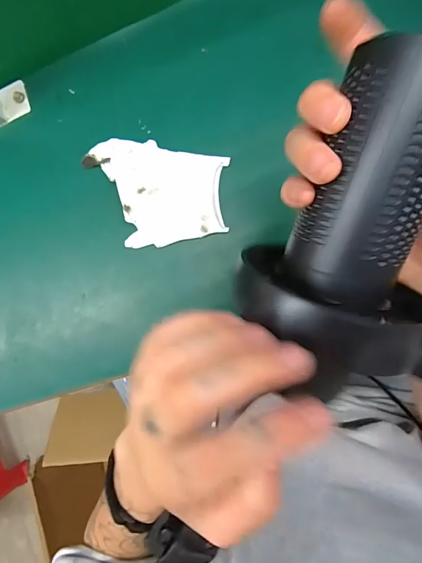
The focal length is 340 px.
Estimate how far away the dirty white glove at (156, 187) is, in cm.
34.4
